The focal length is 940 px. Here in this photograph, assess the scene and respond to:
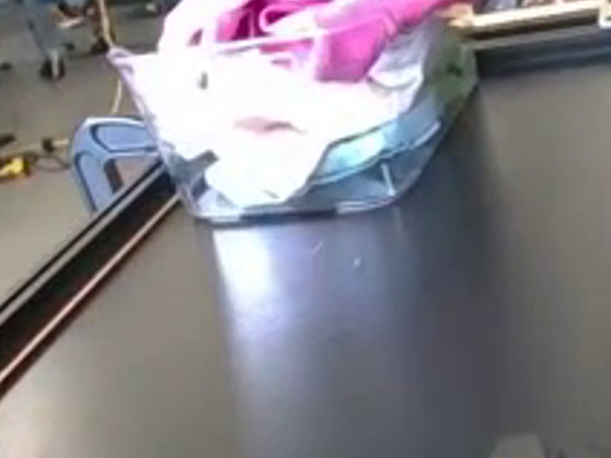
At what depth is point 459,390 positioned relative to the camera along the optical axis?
365 mm

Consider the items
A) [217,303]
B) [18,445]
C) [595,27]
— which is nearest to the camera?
[18,445]

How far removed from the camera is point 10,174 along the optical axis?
4.02 meters

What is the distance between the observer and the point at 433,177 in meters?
0.57

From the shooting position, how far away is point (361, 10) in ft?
1.78

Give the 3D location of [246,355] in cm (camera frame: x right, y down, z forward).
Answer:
(-2.6, 5.9, 44.0)

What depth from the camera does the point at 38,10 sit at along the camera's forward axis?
5.44 m

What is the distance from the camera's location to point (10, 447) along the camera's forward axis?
0.43m

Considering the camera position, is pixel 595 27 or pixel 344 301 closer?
pixel 344 301

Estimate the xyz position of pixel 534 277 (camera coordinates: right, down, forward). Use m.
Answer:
(0.107, 0.023, 0.427)

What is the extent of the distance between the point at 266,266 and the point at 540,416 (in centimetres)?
21.8

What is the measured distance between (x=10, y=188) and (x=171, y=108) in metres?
3.52

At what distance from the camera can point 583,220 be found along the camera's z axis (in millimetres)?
465

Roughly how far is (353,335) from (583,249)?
0.389ft

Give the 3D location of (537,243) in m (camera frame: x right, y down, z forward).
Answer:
(0.116, 0.007, 0.456)

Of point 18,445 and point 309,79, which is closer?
point 18,445

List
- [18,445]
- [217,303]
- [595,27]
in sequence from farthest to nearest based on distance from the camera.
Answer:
[595,27] → [217,303] → [18,445]

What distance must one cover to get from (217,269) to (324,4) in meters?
0.17

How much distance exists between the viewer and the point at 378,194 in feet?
1.82

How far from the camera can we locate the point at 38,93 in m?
4.96

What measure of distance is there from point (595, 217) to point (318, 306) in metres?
0.15

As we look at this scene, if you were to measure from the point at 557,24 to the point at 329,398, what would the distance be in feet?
1.55

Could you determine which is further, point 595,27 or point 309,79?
point 595,27
